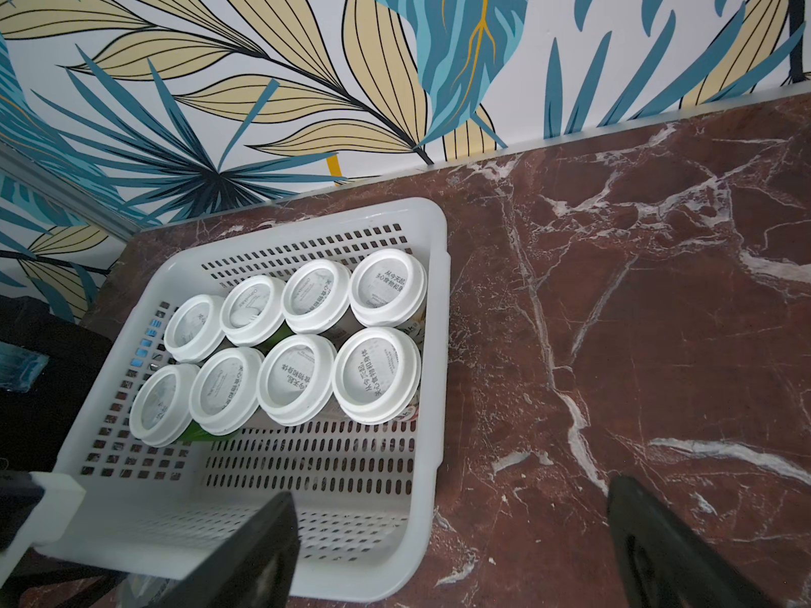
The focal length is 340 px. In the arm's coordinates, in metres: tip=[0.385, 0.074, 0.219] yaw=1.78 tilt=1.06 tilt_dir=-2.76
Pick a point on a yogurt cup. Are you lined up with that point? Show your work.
Yogurt cup: at (378, 359)
Spot straight below the gripper: (535, 518)
Error right in the image ~ -0.104 m
Error up in the image ~ 0.101 m
Image right, in the arm's axes = (cos(yaw), sin(yaw)) = (cos(1.78), sin(1.78)) = (-0.208, 0.978)
Image up, in the arm's axes = (-sin(yaw), cos(yaw)) = (-0.978, -0.208)
Move = error right * image right + error up * image up = -0.104 * (-0.208, 0.978) + 0.101 * (-0.978, -0.208) = (-0.077, -0.123) m
Goal = tip + move = (0.385, 0.074) + (-0.077, -0.123) = (0.308, -0.049) m
Distance to move = sqrt((-0.077)**2 + (-0.123)**2) = 0.145 m
Lined up (within 0.02 m)? 0.145 >= 0.02, so no
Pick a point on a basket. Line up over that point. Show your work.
Basket: at (169, 499)
Spot straight below the gripper: (535, 518)
Error right in the image ~ -0.357 m
Error up in the image ~ 0.015 m
Image right, in the arm's axes = (cos(yaw), sin(yaw)) = (cos(1.78), sin(1.78)) = (-0.208, 0.978)
Image up, in the arm's axes = (-sin(yaw), cos(yaw)) = (-0.978, -0.208)
Move = error right * image right + error up * image up = -0.357 * (-0.208, 0.978) + 0.015 * (-0.978, -0.208) = (0.060, -0.352) m
Goal = tip + move = (0.385, 0.074) + (0.060, -0.352) = (0.445, -0.278) m
Distance to move = sqrt(0.060**2 + (-0.352)**2) = 0.357 m
Lined up before moving (within 0.02 m)? 0.357 >= 0.02, so no
